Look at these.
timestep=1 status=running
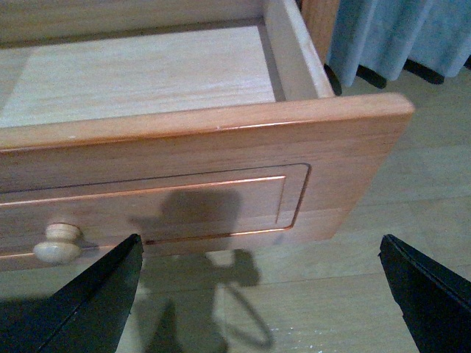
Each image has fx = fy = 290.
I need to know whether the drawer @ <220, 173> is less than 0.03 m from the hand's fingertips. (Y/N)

N.

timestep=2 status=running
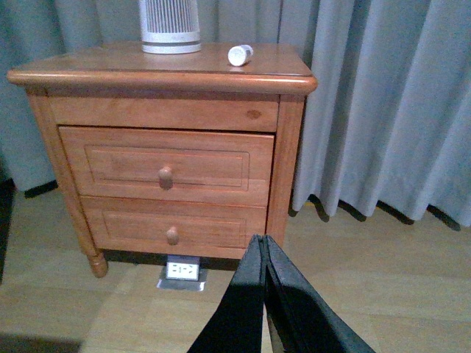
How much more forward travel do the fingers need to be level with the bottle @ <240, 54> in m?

0.427 m.

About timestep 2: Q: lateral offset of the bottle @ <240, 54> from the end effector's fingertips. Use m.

0.002 m left.

